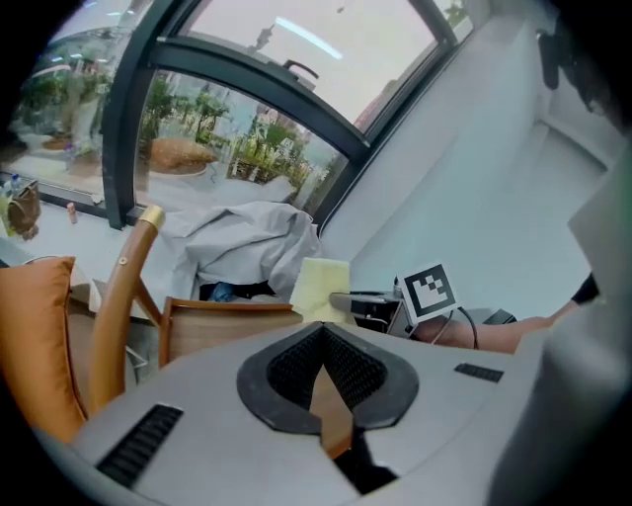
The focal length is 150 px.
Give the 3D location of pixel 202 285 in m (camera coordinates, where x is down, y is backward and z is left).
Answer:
(0.117, -0.428, 0.395)

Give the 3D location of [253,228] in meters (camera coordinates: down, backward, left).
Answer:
(-0.078, -0.501, 0.232)

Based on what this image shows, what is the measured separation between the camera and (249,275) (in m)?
0.435

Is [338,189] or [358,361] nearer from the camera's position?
[358,361]

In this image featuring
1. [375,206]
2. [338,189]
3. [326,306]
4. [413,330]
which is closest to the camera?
[413,330]

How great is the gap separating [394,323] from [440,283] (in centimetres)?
7.6

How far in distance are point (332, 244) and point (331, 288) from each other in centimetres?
40.3

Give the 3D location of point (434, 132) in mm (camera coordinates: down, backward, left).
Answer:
(-396, -347, -385)

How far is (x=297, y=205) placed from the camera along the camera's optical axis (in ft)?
2.904

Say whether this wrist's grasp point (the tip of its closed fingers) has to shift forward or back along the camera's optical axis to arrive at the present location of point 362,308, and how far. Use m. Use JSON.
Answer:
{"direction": "forward", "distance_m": 0.098}

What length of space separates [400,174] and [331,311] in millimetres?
491

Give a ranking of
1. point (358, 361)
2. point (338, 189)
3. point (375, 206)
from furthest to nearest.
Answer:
point (338, 189), point (375, 206), point (358, 361)

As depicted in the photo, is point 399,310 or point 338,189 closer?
point 399,310

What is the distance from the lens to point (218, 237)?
1.381 ft

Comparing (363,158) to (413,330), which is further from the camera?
(363,158)

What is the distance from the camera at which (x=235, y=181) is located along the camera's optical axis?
68.5cm

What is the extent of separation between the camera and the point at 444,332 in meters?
0.149

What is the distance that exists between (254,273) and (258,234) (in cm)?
13.5

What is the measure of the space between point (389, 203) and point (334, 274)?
357 millimetres

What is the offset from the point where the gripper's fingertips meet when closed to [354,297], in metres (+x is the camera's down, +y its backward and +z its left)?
(0.020, -0.113, -0.046)

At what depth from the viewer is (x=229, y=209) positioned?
19.41 inches

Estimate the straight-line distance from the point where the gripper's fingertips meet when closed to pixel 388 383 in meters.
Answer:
0.070

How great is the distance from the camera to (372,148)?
0.518 m

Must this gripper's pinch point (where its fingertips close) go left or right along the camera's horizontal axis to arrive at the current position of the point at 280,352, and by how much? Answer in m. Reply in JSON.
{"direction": "left", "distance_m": 0.026}

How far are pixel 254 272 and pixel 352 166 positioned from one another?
0.581 m

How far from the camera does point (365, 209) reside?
54.4 centimetres

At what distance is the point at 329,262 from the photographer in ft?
0.880
